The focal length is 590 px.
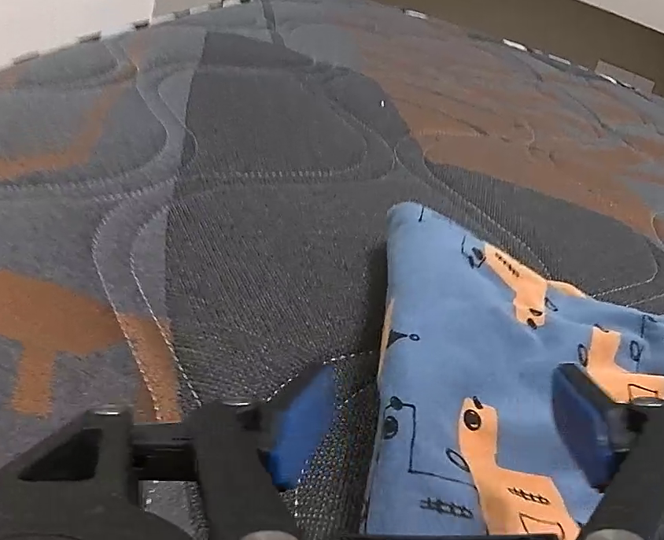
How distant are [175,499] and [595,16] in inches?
83.74

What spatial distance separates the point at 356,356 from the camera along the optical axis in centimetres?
26.7

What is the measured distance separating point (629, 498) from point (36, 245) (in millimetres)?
288

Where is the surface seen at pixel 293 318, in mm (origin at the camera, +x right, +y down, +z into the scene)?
(-18, 23, 280)

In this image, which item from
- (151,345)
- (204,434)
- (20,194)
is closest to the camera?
(204,434)

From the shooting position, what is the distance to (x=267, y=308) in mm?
281

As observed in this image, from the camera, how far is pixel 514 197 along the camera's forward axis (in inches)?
18.02

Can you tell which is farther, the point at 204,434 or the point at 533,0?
the point at 533,0

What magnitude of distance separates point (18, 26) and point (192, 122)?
1.289 meters

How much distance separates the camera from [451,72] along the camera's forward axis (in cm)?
79.8

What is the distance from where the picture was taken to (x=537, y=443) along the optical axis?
193mm

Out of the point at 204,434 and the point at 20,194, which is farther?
the point at 20,194

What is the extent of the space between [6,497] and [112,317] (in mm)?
190

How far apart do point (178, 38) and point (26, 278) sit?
487mm

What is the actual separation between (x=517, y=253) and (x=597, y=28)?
1853 millimetres

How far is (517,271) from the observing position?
0.275 metres

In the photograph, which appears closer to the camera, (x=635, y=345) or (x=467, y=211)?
(x=635, y=345)

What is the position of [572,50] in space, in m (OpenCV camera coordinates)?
(0.856, -0.801, 1.897)

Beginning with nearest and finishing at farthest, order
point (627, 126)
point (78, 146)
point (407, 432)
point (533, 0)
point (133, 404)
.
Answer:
point (407, 432), point (133, 404), point (78, 146), point (627, 126), point (533, 0)

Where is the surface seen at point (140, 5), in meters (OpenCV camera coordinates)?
(-0.694, -0.876, 1.796)

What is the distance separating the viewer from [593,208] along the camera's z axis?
0.489 meters

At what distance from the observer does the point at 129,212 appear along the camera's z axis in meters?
0.324

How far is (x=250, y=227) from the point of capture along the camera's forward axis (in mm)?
339
